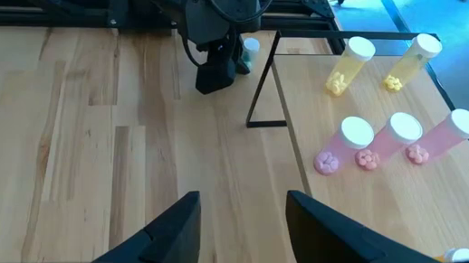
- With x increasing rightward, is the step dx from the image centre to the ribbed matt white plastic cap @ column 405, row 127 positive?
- yes
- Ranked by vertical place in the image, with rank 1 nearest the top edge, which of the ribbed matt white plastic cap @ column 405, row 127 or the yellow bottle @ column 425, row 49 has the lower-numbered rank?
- the yellow bottle
